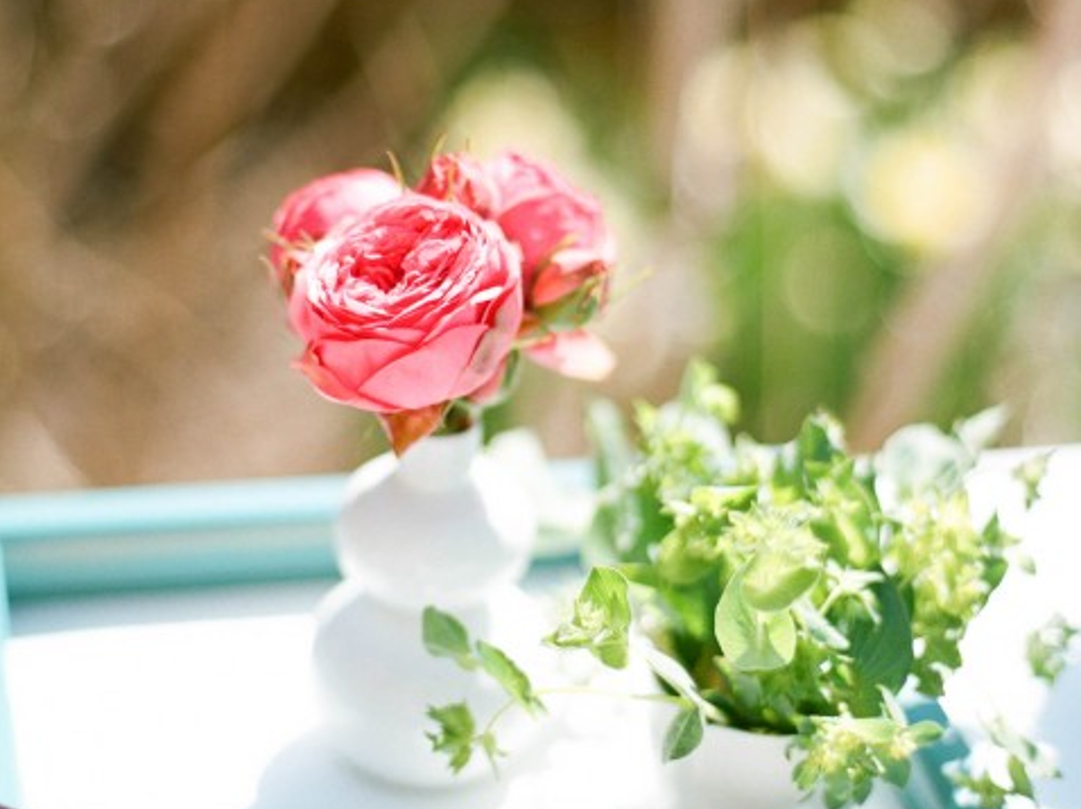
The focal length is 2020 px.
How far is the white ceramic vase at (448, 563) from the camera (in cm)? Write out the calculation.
Edge pixels: (430, 437), (428, 790)
Actual size ≈ 17.4 cm
Apparent size = √((430 − 428)² + (790 − 437)²) = 353 px
Distance from the camera = focal length × actual size ÷ apparent size = 2020 × 17.4 ÷ 353 = 99.6 cm
